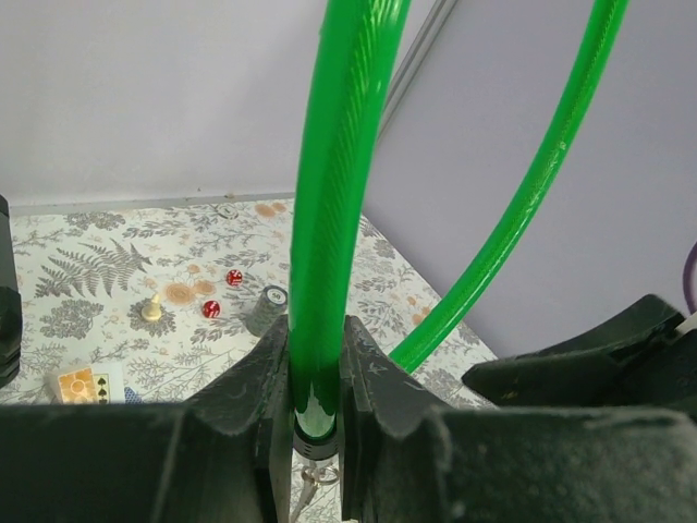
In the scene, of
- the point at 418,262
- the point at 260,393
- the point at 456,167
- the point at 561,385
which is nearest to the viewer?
the point at 260,393

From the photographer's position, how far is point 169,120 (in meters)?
0.685

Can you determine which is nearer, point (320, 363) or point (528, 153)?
point (320, 363)

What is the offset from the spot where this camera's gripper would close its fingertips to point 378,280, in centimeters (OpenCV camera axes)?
(6.4, 1.6, 73.8)

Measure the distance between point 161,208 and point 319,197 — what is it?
728 mm

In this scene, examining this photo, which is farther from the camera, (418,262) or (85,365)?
(418,262)

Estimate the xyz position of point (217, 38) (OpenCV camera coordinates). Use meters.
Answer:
(-0.182, -0.308, 0.639)

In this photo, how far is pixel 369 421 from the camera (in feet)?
0.218

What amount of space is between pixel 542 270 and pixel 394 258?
0.931 feet

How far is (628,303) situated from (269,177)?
0.664 metres

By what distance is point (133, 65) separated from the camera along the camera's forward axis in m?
0.592

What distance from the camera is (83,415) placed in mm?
33

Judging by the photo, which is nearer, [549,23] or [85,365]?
[85,365]

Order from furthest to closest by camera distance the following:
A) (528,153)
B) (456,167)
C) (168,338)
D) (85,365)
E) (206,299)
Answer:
(456,167) > (528,153) > (206,299) > (168,338) > (85,365)

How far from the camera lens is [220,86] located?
2.293 ft

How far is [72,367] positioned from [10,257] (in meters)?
0.132

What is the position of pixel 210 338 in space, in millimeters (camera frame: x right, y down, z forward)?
(-181, 101, 605)

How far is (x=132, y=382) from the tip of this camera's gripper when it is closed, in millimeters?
443

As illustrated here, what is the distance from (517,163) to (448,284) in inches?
10.57

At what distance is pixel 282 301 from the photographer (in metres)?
0.622

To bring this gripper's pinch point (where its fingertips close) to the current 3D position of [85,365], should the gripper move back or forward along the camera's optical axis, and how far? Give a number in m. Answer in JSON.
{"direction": "forward", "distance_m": 0.347}

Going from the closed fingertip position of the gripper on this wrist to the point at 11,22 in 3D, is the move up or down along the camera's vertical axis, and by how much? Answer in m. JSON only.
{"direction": "up", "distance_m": 0.272}

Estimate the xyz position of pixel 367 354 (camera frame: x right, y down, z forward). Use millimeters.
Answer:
(4, 21, 105)

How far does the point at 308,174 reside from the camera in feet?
0.277

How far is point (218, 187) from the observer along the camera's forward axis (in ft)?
2.798

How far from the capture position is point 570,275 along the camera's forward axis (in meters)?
0.803

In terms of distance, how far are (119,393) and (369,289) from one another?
1.546 feet
